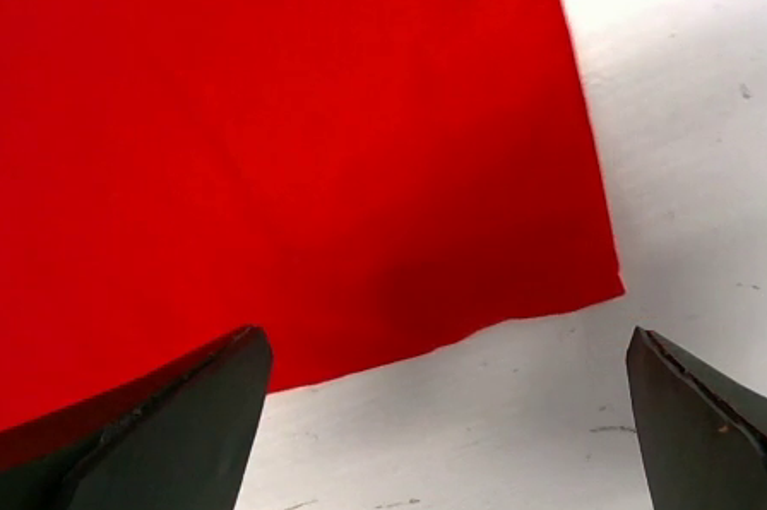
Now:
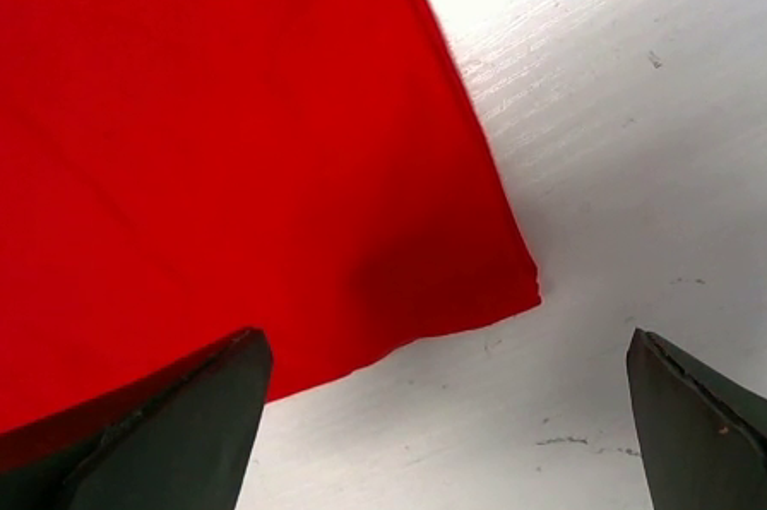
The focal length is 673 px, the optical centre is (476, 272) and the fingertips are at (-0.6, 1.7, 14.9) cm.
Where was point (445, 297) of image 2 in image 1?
[535, 283]
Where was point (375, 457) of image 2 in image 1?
[436, 437]
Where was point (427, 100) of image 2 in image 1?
[550, 103]
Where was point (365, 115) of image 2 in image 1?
[494, 110]
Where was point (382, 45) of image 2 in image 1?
[520, 51]
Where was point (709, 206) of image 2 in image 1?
out of view
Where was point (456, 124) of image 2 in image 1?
[572, 127]
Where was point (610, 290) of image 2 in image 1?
[679, 289]
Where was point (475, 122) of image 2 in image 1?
[588, 127]
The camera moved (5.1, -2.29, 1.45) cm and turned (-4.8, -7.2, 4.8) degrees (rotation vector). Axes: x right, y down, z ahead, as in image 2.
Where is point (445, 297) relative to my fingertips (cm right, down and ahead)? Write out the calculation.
In image 1: (535, 283)
Lens distortion: small
Without the rotation = (535, 283) rotated by (4.8, 7.2, -4.8) degrees = (620, 218)
Parallax in x = 620 - 445 = 175 px
Pixels from centre = 620 - 476 = 144 px
Depth = (focal length * move right - pixels from centre * move ahead) / parallax = (673 * 5.1 - 144 * 1.45) / 175 = (3432.3 - 208.8) / 175 = 3223.5 / 175 = 18.4 cm
Right of the camera = (x - centre x) * depth / focal length = (445 - 476) * 18.4 / 673 = -0.8 cm
Down from the camera = (y - centre y) * depth / focal length = (297 - 272) * 18.4 / 673 = 0.7 cm
Offset = (right, down, depth) - fingertips = (-0.8, 0.7, 18.4) - (-0.6, 1.7, 14.9) = (-0.2, -1.0, 3.5) cm
Between the fingers? no
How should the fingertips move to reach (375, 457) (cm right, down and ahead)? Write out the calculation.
In image 1: (436, 437)
Lens distortion: small
Without the rotation = (436, 437) rotated by (4.8, 7.2, -4.8) degrees = (532, 378)
Parallax in x = 532 - 375 = 157 px
Pixels from centre = 532 - 476 = 56 px
Depth = (focal length * move right - pixels from centre * move ahead) / parallax = (673 * 5.1 - 56 * 1.45) / 157 = (3432.3 - 81.2) / 157 = 3351.1 / 157 = 21.3 cm
Right of the camera = (x - centre x) * depth / focal length = (375 - 476) * 21.3 / 673 = -3.2 cm
Down from the camera = (y - centre y) * depth / focal length = (457 - 272) * 21.3 / 673 = 5.9 cm
Offset = (right, down, depth) - fingertips = (-3.2, 5.9, 21.3) - (-0.6, 1.7, 14.9) = (-2.6, 4.2, 6.4) cm
Between the fingers? no
